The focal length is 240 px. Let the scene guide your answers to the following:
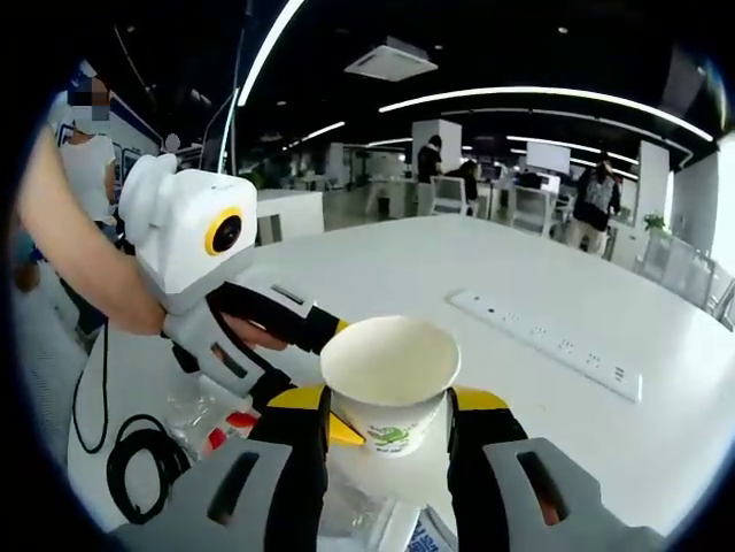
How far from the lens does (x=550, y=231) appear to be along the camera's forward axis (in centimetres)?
216.4

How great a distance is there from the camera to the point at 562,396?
0.160m

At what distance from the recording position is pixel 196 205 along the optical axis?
81 millimetres

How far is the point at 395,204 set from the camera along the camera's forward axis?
14.015 feet

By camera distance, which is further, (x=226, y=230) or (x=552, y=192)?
(x=552, y=192)

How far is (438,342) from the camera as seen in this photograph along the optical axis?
127 mm

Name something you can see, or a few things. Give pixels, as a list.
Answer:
- black cable (134,462)

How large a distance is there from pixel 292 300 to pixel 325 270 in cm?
26.0

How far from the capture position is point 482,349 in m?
0.232

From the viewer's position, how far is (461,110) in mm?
4104

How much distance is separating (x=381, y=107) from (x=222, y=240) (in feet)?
18.098

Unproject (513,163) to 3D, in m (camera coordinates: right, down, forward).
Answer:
(1.802, -1.613, 2.724)

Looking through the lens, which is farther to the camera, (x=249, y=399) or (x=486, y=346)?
(x=486, y=346)

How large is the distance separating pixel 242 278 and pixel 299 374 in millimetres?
105

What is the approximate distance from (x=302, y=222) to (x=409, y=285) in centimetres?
175.1

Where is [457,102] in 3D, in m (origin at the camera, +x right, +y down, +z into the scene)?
(1.580, -3.783, 3.977)

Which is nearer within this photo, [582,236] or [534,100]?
[582,236]

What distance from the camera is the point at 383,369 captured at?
11.7 cm
